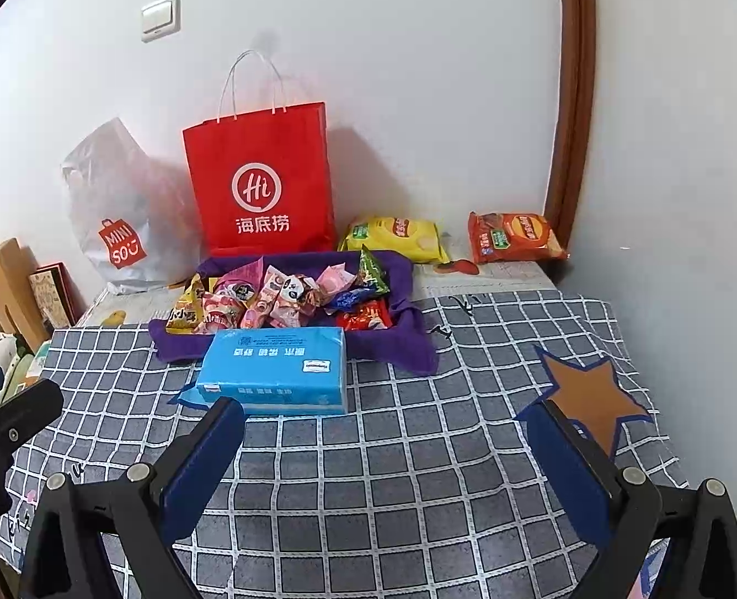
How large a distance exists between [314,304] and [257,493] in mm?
239

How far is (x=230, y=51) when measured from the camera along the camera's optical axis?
456 millimetres

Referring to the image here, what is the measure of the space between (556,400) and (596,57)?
0.626m

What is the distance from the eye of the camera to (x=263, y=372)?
1.058 feet

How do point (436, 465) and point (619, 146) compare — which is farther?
point (619, 146)

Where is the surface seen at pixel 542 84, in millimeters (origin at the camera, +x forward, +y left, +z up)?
(509, -337, 431)

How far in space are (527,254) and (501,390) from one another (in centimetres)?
33.5

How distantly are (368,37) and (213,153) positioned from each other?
0.332 metres

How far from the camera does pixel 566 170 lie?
57.7 centimetres

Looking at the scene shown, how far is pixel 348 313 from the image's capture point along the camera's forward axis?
45.0 cm

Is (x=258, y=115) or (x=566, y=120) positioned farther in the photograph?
(x=566, y=120)

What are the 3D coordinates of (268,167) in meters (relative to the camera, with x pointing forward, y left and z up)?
(0.480, 0.154, 0.202)

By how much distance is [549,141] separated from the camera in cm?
57.9

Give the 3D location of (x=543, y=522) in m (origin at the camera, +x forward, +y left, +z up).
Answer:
(0.225, -0.153, -0.199)

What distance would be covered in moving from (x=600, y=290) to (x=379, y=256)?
1.408ft

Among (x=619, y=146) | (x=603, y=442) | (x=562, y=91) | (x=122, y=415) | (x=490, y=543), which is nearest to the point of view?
(x=490, y=543)

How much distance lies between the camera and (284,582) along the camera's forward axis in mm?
202

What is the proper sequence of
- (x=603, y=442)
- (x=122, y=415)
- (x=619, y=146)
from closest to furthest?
1. (x=603, y=442)
2. (x=122, y=415)
3. (x=619, y=146)

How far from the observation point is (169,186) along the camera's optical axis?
518 mm

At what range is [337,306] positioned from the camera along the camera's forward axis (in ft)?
1.466

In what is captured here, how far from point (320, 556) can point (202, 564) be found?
0.363 feet

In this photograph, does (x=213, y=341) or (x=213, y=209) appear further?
(x=213, y=209)

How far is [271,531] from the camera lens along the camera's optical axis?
0.776 feet
